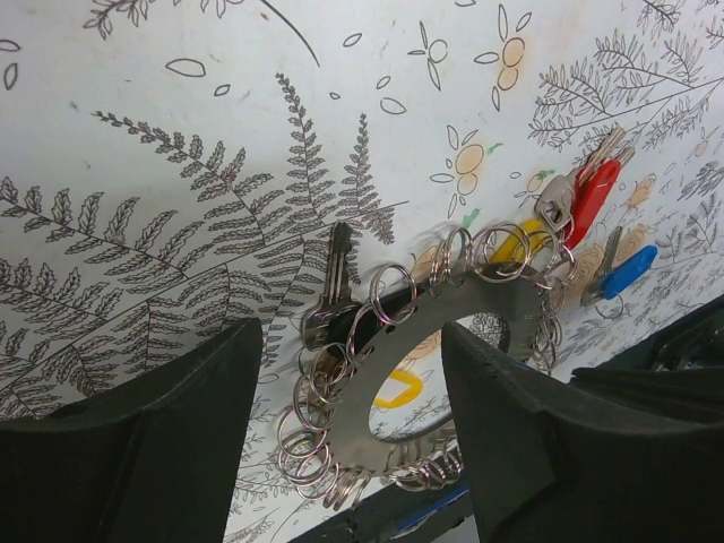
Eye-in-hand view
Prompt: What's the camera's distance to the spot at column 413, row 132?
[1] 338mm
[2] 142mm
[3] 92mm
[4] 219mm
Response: 2

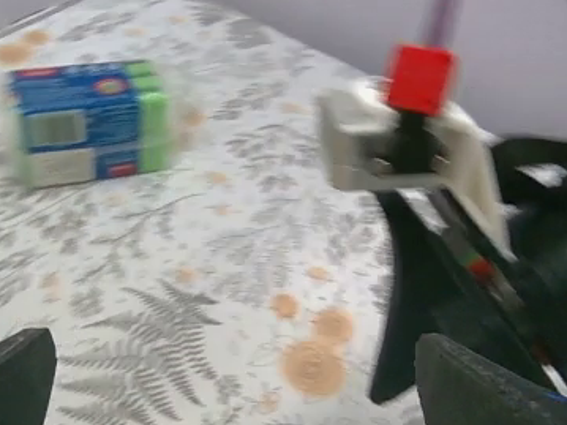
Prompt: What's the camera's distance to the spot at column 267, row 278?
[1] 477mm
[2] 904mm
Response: 1

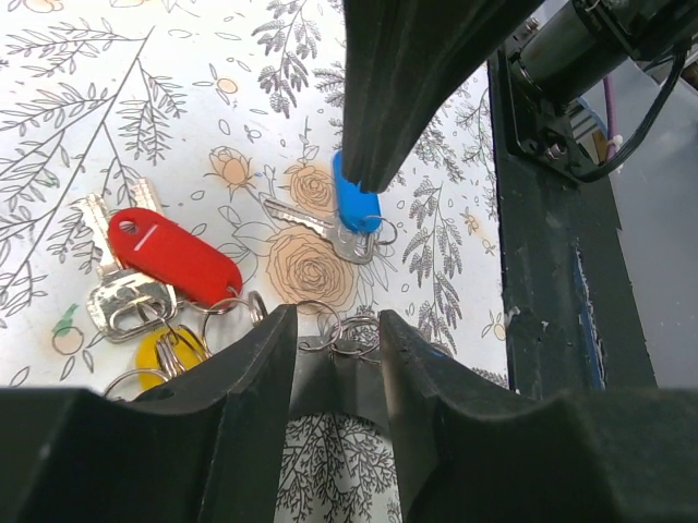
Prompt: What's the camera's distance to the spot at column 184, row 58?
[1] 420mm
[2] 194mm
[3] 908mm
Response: 2

